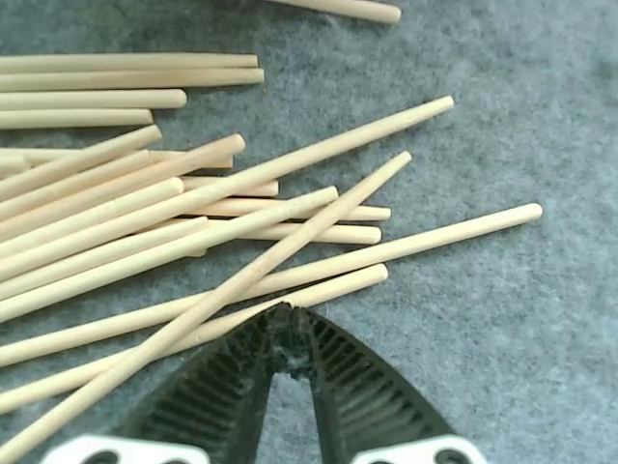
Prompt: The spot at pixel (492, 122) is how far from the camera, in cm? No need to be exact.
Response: 16

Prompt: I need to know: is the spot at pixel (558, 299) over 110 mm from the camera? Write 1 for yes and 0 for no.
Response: 1

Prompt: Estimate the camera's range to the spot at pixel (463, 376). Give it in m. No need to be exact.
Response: 0.14

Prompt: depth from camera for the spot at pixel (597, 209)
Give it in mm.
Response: 154

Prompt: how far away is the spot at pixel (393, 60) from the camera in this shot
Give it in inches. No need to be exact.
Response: 6

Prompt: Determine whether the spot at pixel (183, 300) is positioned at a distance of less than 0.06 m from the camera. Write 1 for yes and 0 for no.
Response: 0

